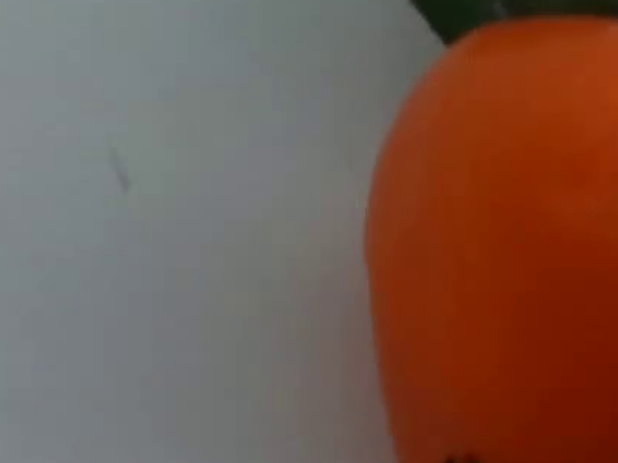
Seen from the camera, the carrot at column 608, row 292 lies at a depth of 112 millimetres.
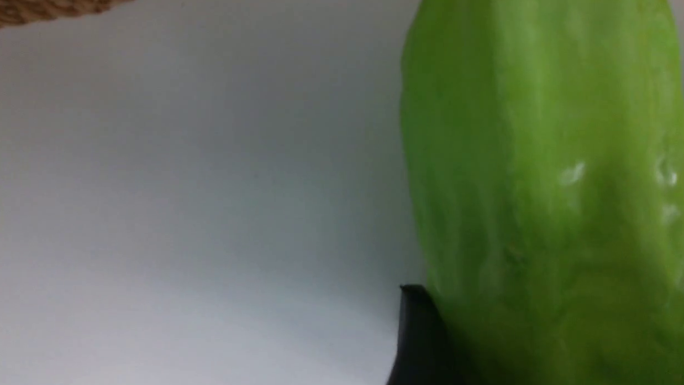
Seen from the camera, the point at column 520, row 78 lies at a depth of 77 millimetres.
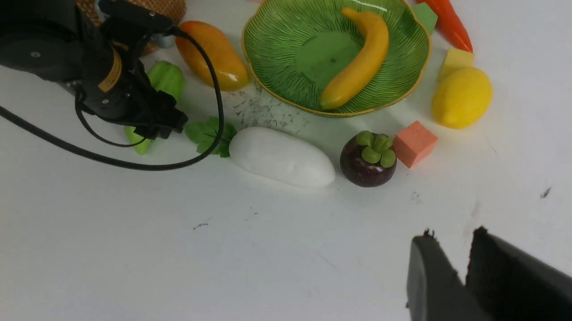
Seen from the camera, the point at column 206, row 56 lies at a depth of 498 millimetres.
